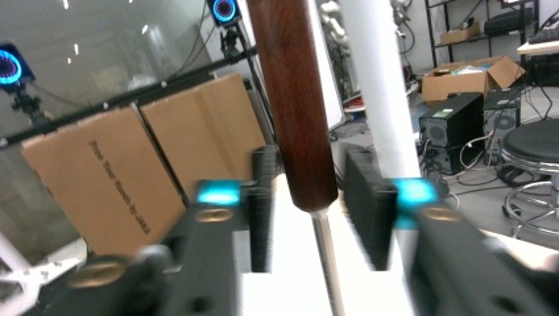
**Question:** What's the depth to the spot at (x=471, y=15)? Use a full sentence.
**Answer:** From the viewpoint of this photo, the spot at (x=471, y=15) is 288.1 cm away.

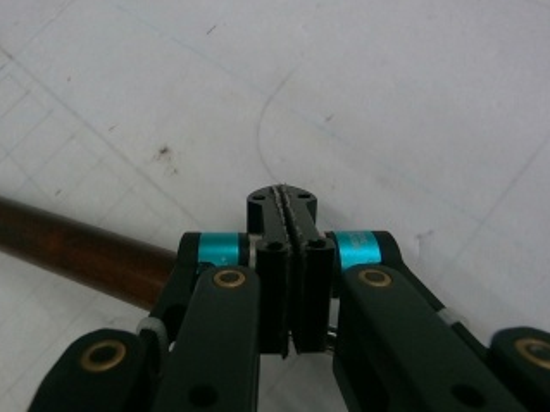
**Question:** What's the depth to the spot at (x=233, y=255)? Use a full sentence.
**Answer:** From the viewpoint of this photo, the spot at (x=233, y=255) is 8.0 cm away.

